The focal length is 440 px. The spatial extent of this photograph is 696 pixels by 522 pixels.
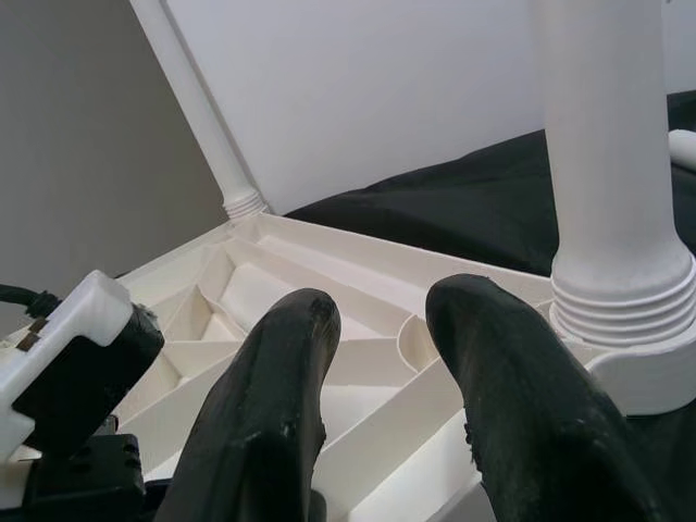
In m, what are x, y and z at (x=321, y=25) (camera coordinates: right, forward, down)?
(-0.030, 0.501, -0.262)

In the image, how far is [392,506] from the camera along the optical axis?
7.02 inches

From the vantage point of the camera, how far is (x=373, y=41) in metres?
0.494

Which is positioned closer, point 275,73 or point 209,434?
point 209,434

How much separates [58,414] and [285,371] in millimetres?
98

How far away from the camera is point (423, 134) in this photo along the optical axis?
20.22 inches

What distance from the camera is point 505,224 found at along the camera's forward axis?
38.8 cm

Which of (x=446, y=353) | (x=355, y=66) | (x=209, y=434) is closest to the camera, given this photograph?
(x=209, y=434)

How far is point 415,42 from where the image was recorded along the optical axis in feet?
1.588

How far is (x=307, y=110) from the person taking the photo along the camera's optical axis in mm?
537

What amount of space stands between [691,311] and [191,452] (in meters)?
0.179

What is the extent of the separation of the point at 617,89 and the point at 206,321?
374mm

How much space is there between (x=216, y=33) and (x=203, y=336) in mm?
373

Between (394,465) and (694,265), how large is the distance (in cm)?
14.5

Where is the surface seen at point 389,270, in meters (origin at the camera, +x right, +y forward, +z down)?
(0.033, 0.349, 0.012)

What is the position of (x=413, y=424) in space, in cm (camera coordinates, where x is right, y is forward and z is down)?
(3.0, 19.6, 7.5)

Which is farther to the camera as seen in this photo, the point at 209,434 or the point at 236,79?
the point at 236,79

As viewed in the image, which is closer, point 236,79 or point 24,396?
point 24,396

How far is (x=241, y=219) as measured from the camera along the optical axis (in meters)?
0.604

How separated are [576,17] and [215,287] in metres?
0.425

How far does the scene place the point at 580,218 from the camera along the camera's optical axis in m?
0.154

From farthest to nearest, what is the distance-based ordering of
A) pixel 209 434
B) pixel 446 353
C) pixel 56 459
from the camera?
pixel 56 459, pixel 446 353, pixel 209 434

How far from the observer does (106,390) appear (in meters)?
0.127
